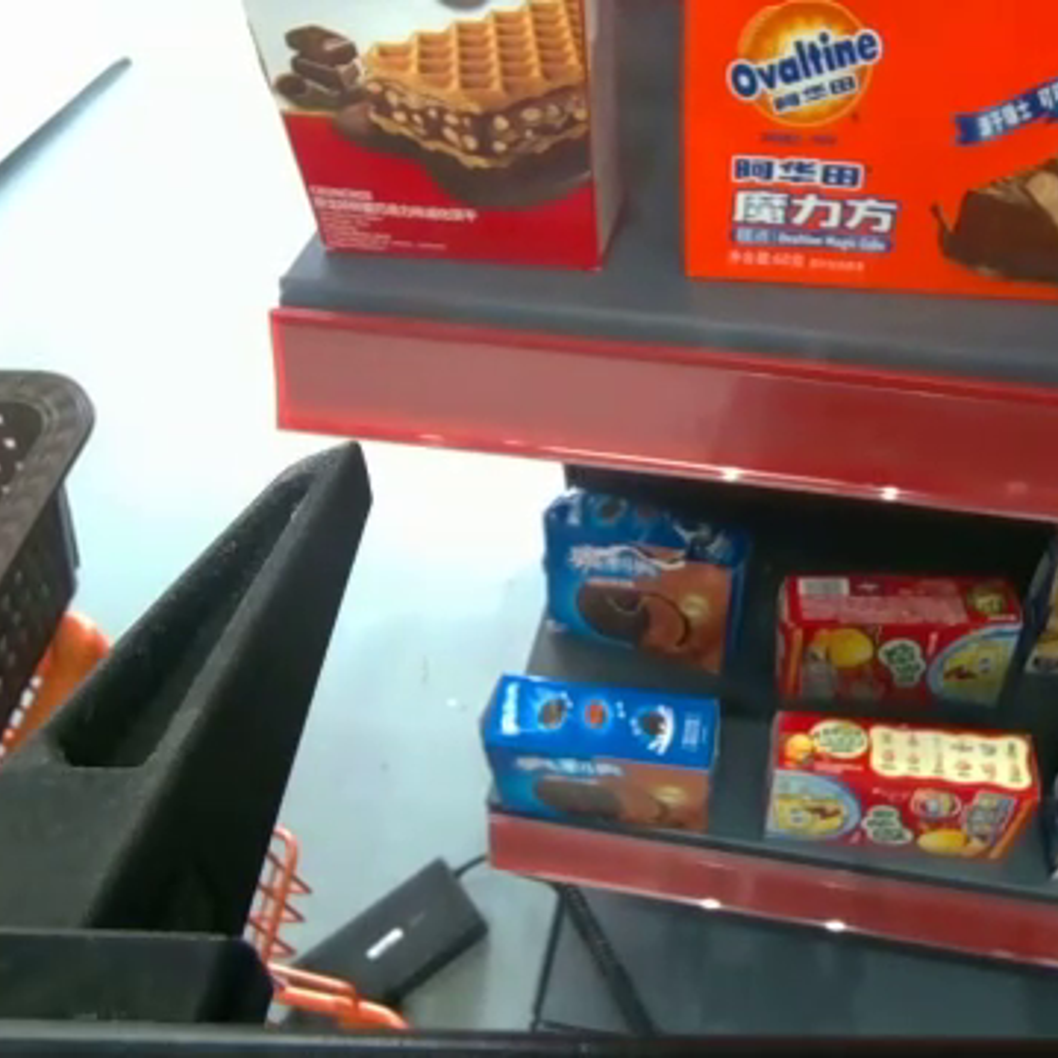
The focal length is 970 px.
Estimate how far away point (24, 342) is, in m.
1.911
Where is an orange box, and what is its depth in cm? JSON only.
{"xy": [1003, 148], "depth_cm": 26.4}
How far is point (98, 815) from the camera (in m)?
0.074
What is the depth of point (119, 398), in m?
1.803
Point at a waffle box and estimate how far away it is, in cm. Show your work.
Pixel: (442, 98)
Opposite edges: (289, 133), (612, 133)
Apparent size = 612 - 289 = 323 px
Physical size ≈ 10.0 cm
Depth = focal length · physical size / apparent size = 970 · 10.0 / 323 = 30.0 cm
